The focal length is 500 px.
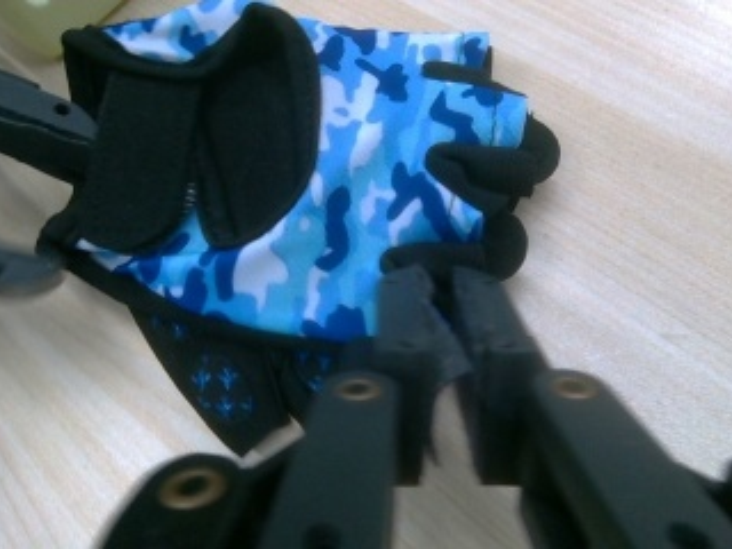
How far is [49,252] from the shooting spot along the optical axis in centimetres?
11.2

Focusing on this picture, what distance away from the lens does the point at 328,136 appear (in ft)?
0.348

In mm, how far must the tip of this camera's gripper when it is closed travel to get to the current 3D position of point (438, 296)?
21

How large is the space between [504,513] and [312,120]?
0.090 meters

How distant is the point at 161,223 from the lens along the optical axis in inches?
4.48

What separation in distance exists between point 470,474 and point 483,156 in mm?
66

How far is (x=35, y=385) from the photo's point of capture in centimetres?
13.8

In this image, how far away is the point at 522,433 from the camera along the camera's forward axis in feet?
0.227

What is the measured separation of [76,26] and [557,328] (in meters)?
0.193

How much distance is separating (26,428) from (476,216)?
12.9 centimetres

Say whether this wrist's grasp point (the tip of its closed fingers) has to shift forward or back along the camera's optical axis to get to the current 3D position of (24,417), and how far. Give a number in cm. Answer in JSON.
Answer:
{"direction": "forward", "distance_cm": 2.4}

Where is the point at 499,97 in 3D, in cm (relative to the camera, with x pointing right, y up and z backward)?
(2.7, 3.5, -9.7)

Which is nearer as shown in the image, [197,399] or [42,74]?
[197,399]

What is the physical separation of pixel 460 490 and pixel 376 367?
5.0cm

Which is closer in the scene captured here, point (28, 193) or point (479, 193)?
point (479, 193)

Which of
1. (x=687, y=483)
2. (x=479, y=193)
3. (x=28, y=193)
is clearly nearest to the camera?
(x=687, y=483)

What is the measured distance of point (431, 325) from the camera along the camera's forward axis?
79 mm

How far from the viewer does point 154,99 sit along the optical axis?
12.2cm

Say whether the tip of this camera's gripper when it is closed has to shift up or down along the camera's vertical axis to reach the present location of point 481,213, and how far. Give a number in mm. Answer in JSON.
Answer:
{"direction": "up", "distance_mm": 20}

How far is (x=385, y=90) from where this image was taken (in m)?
0.111

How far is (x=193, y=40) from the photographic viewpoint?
0.408ft

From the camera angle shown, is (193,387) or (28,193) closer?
(193,387)

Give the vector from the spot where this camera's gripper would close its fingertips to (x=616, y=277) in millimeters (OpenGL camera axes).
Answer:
(45, 8, -2)

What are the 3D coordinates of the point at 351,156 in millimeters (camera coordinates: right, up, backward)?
(-3, 25, -107)

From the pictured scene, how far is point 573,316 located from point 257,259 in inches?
2.90

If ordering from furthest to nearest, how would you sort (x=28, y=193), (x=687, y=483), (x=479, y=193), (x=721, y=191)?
(x=28, y=193) → (x=721, y=191) → (x=479, y=193) → (x=687, y=483)

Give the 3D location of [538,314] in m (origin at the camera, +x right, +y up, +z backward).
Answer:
(0.041, -0.009, -0.115)
